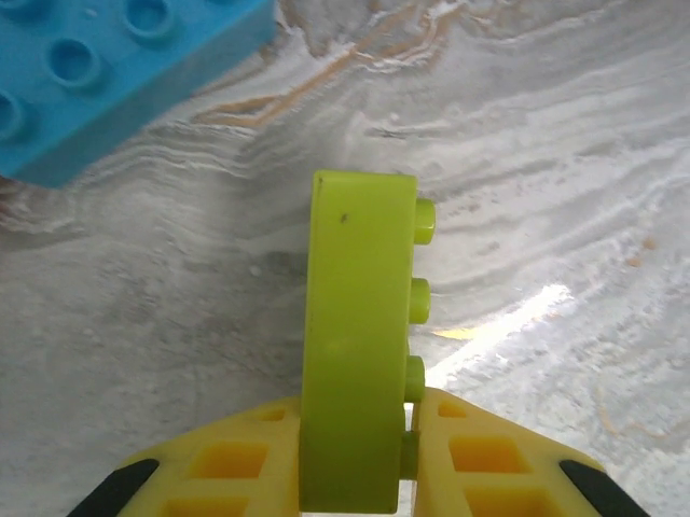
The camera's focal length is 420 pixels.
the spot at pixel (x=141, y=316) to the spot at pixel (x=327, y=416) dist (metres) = 0.054
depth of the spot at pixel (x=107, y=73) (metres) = 0.080
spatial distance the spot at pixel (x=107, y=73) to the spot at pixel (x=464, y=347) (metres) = 0.105
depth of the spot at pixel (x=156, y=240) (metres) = 0.101
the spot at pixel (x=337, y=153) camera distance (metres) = 0.108
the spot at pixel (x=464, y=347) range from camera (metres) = 0.117
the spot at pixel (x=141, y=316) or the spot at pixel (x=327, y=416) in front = spot at pixel (x=327, y=416)
